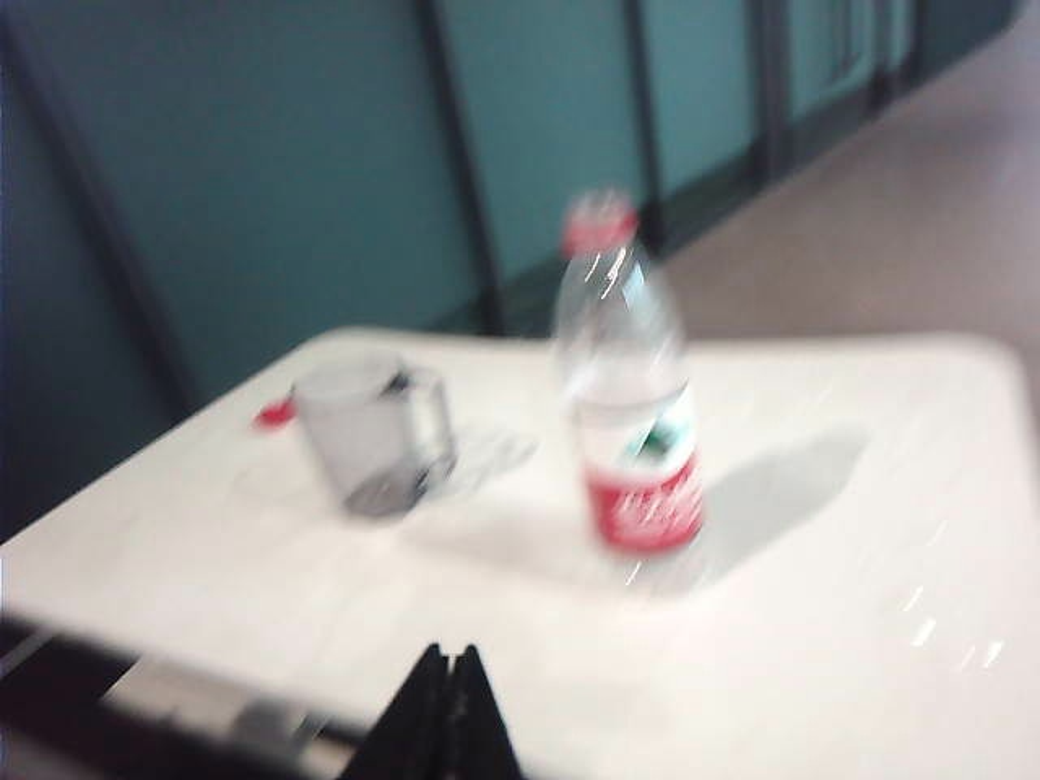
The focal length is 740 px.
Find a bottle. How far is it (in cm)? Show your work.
Pixel: (619, 332)
Edge pixels: (564, 381), (681, 362)
Size in the image = √((681 - 564)² + (381 - 362)²) = 119 px
Real size ≈ 5.8 cm
Depth = focal length · real size / size in the image = 740 · 5.8 / 119 = 36.1 cm
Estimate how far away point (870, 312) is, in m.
2.156
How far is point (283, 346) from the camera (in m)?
1.721
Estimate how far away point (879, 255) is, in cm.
250.0
